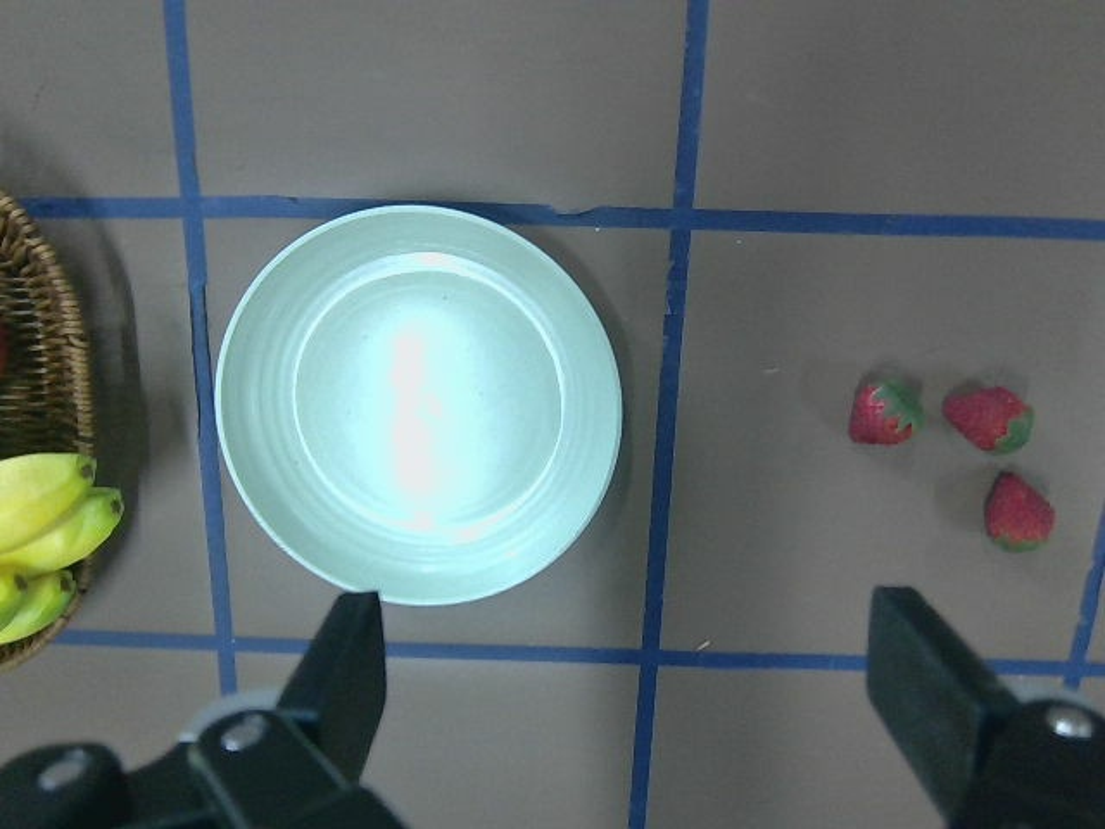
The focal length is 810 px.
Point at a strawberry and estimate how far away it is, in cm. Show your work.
Pixel: (991, 415)
Edge pixels: (970, 439), (1009, 391)
Size in pixels = √((1009 − 970)² + (439 − 391)²) = 62 px
Real size ≈ 2.9 cm
Depth = focal length × real size ÷ size in pixels = 810 × 2.9 ÷ 62 = 37.9 cm
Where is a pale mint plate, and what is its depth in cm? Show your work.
Pixel: (420, 392)
Edge pixels: (216, 405), (620, 405)
Size in pixels = 620 − 216 = 404 px
Real size ≈ 19.6 cm
Depth = focal length × real size ÷ size in pixels = 810 × 19.6 ÷ 404 = 39.3 cm
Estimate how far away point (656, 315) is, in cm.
40.1
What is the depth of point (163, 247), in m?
0.397
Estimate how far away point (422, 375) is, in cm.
40.5
